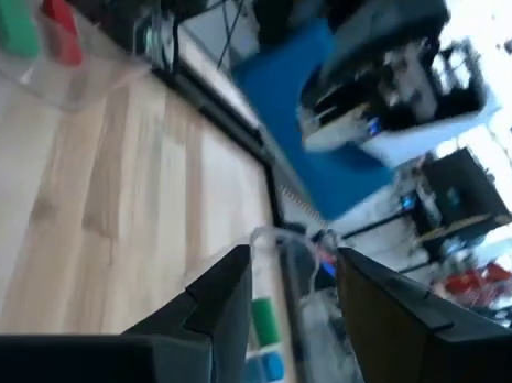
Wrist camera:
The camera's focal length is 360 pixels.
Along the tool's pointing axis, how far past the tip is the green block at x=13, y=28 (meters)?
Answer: 0.208 m.
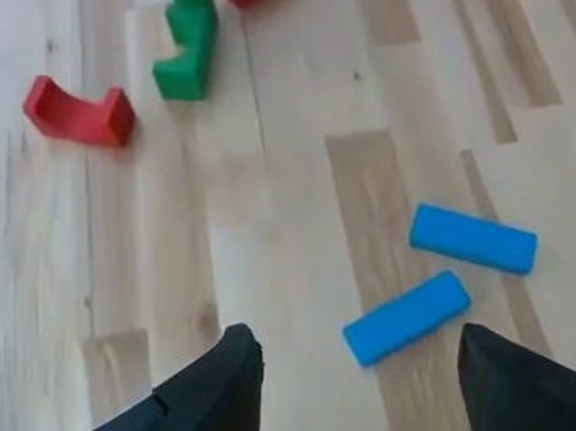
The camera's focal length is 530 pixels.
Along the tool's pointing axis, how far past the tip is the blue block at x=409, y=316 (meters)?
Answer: 0.181 m.
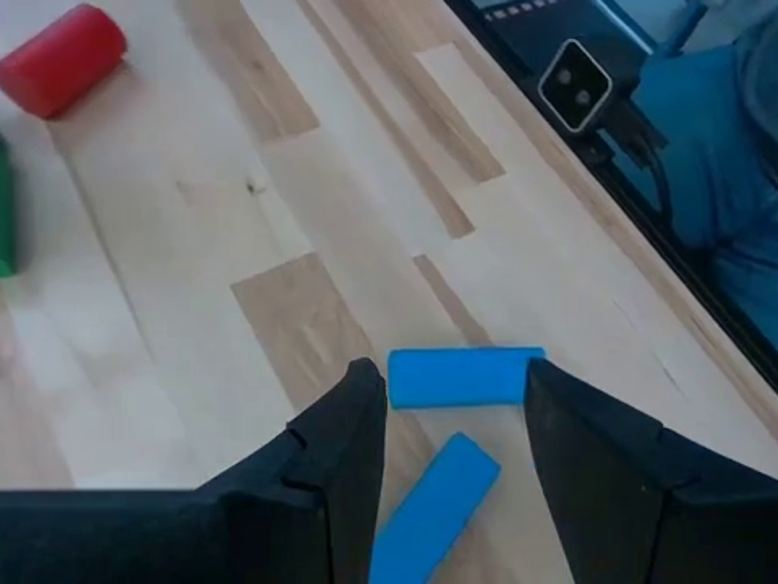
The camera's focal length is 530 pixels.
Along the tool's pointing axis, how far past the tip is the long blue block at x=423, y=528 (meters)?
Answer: 0.067 m.
